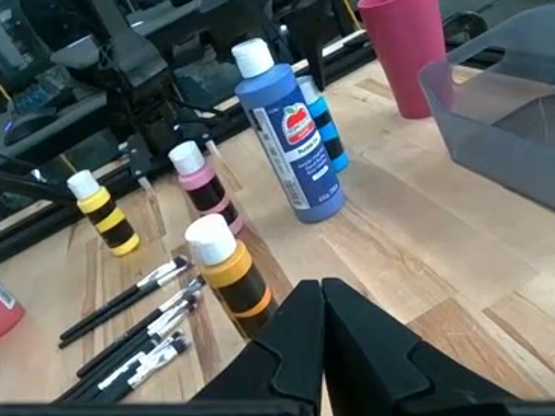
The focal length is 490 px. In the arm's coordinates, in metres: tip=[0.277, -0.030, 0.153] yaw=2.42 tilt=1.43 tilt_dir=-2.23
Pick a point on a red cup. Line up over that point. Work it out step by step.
Red cup: pixel (406, 38)
Where the gripper would land: below the image
Error right in the image ~ 0.096 m
Error up in the image ~ 0.418 m
Image right, in the arm's axes = (cos(yaw), sin(yaw)) = (cos(2.42), sin(2.42)) = (-0.751, 0.661)
Image up, in the arm's axes = (-sin(yaw), cos(yaw)) = (-0.661, -0.751)
Move = error right * image right + error up * image up = 0.096 * (-0.751, 0.661) + 0.418 * (-0.661, -0.751) = (-0.348, -0.250) m
Goal = tip + move = (0.277, -0.030) + (-0.348, -0.250) = (-0.071, -0.280) m
Distance to move = sqrt((-0.348)**2 + (-0.250)**2) = 0.428 m
Lined up to begin with (within 0.02 m)? 0.428 >= 0.02, so no
